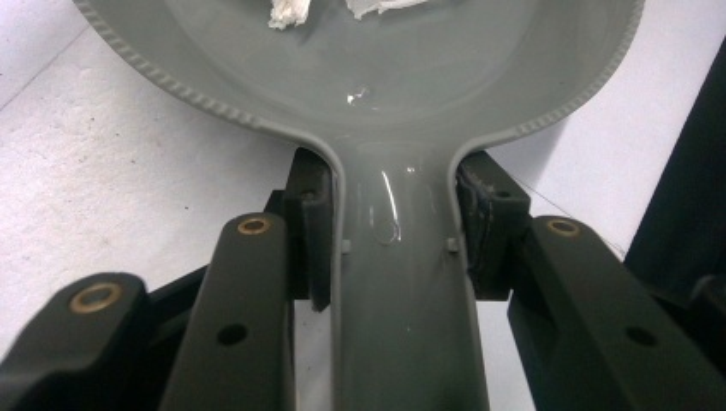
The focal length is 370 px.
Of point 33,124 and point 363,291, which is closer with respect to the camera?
point 363,291

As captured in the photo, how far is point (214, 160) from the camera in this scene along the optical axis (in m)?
0.119

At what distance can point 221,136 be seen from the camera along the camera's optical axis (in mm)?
121

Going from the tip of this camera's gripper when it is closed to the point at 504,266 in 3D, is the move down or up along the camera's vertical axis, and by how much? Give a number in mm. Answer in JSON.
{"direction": "down", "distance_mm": 18}

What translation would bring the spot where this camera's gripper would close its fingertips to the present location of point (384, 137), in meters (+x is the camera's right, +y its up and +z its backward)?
(0.002, 0.015, -0.002)

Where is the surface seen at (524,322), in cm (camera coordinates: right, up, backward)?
(3.3, -2.4, -7.5)

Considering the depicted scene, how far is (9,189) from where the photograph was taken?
109 millimetres

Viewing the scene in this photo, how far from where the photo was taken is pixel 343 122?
0.383 feet

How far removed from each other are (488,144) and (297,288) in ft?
0.199

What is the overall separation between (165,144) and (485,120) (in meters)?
0.099

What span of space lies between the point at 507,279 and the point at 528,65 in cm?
7.8

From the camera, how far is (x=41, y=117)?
0.376 ft

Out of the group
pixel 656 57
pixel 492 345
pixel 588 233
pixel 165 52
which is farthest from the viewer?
pixel 656 57

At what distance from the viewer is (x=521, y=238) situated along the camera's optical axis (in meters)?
0.078

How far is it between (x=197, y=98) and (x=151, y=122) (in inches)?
1.72

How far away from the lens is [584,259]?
0.220 ft

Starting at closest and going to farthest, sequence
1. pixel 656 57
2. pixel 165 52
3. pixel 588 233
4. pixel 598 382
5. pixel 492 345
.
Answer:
1. pixel 598 382
2. pixel 588 233
3. pixel 165 52
4. pixel 492 345
5. pixel 656 57

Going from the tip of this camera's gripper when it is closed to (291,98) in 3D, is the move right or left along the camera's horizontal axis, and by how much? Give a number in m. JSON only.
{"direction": "left", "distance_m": 0.027}

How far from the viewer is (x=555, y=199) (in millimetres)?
134

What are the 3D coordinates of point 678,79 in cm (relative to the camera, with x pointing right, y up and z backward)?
(13.1, 5.2, -15.3)

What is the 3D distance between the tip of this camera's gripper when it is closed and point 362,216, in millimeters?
16

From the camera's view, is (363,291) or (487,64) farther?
(487,64)

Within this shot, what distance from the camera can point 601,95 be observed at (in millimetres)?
146

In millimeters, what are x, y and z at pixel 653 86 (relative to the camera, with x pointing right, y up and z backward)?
(118, 49, -150)

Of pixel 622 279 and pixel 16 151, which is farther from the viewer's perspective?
pixel 16 151

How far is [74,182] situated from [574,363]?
0.136 m

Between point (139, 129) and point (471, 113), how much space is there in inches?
4.15
